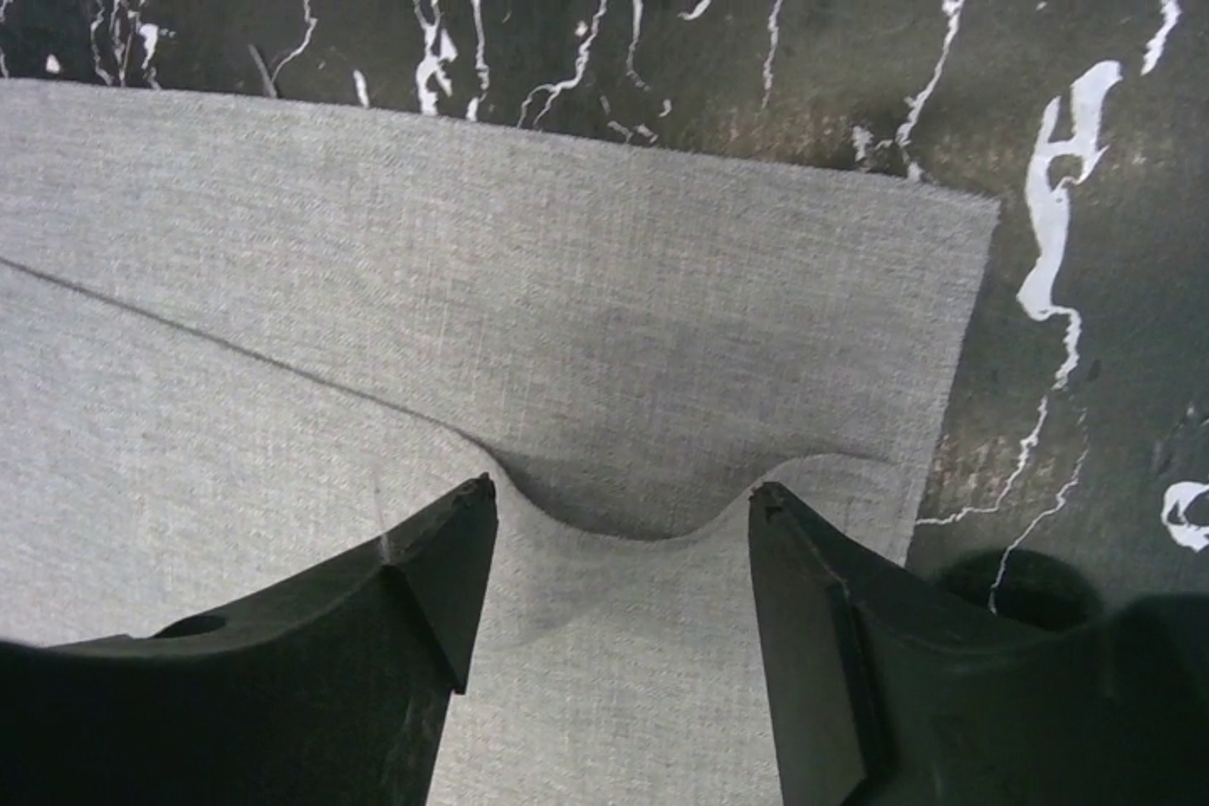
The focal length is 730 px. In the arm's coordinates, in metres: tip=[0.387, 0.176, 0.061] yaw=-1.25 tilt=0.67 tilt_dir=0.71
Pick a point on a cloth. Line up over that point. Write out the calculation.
Cloth: at (304, 309)
Going straight down, the gripper lands at: (671, 434)
Error right in the picture ≈ -0.109 m
Error up in the picture ≈ 0.029 m
Picture right, in the arm's axes = (cos(yaw), sin(yaw)) = (cos(-1.25), sin(-1.25)) = (0.315, -0.949)
Picture up, in the arm's axes = (-sin(yaw), cos(yaw)) = (0.949, 0.315)
Move = error right * picture right + error up * picture up = -0.109 * (0.315, -0.949) + 0.029 * (0.949, 0.315) = (-0.007, 0.113) m
Goal = tip + move = (0.387, 0.176) + (-0.007, 0.113) = (0.380, 0.289) m
Distance to move = sqrt((-0.007)^2 + 0.113^2) = 0.113 m
Lined up before the move (within 0.02 m)? 0.113 >= 0.02, so no
